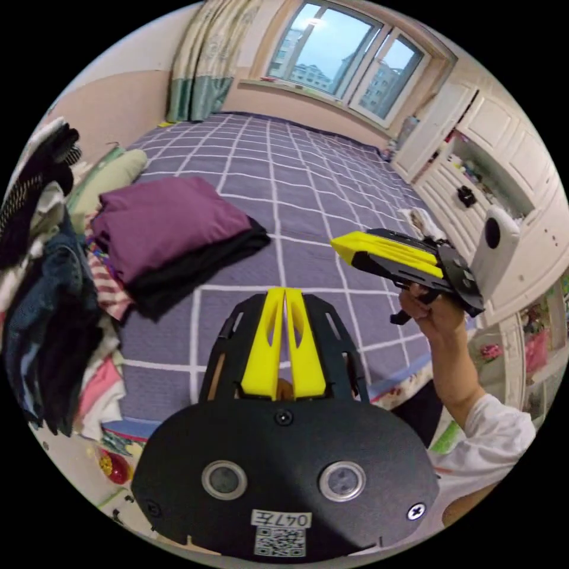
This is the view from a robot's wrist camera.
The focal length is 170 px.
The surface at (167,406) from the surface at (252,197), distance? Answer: 61.1 cm
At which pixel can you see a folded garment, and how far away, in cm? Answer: (196,267), 32.9 cm
